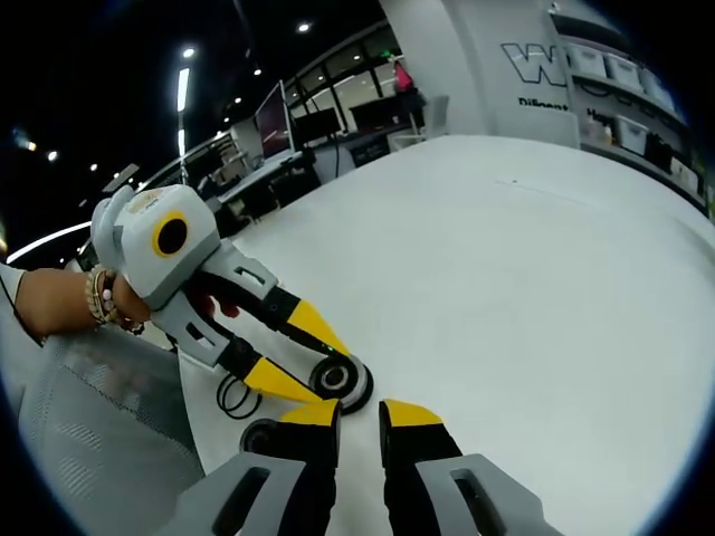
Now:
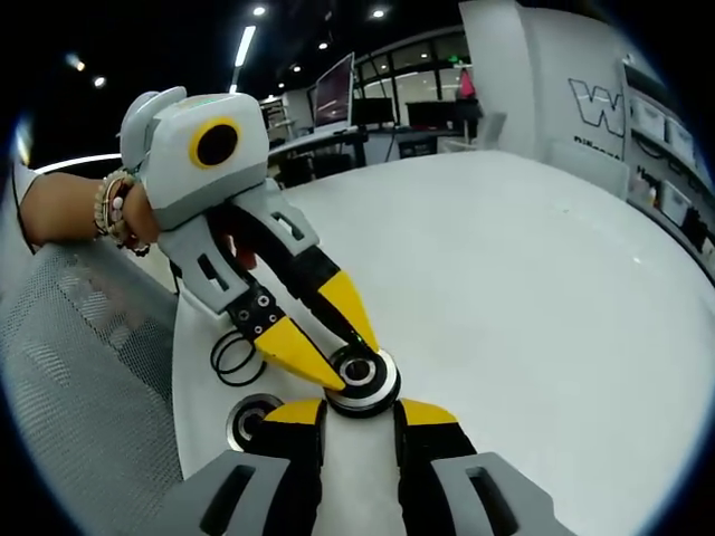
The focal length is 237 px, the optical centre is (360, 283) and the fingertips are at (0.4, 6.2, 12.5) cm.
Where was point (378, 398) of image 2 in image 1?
[352, 397]
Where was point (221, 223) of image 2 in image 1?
[198, 291]
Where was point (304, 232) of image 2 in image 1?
[264, 278]
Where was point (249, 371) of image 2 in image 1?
[249, 403]
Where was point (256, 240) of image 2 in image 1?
[230, 294]
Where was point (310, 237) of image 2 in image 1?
[270, 280]
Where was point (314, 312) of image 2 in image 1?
[292, 337]
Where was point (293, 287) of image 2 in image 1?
[270, 323]
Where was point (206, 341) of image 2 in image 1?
[209, 388]
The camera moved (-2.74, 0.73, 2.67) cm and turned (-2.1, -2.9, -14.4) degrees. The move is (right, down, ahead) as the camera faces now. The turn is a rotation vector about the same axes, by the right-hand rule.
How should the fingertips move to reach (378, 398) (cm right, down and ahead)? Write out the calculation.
In image 1: (352, 397)
Lens distortion: too large to triangulate
Depth by eye ≈ 10.9 cm
Right of the camera ≈ 0.9 cm
Down from the camera ≈ 5.8 cm
Offset = (right, down, depth) − fingertips = (0.9, 5.8, 10.9) − (0.4, 6.2, 12.5) = (0.5, -0.4, -1.6) cm
Between the fingers? yes
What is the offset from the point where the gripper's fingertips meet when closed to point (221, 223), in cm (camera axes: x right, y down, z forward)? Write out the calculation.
In image 1: (198, 291)
Lens distortion: too large to triangulate
Depth by eye ≈ 13.4 cm
Right of the camera ≈ -9.2 cm
Down from the camera ≈ -4.0 cm
Offset = (right, down, depth) − fingertips = (-9.2, -4.0, 13.4) − (0.4, 6.2, 12.5) = (-9.6, -10.2, 0.9) cm
Between the fingers? no
